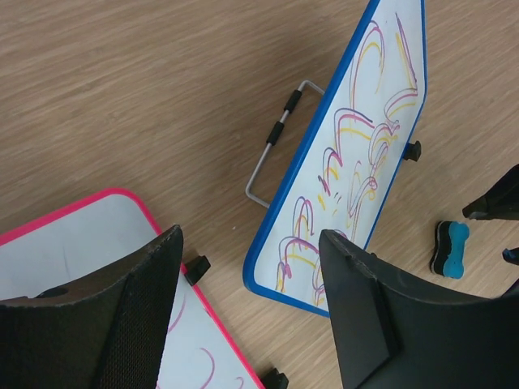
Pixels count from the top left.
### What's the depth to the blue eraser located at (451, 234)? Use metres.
Approximately 0.402 metres.

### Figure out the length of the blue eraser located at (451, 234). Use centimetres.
Approximately 7.0 centimetres.

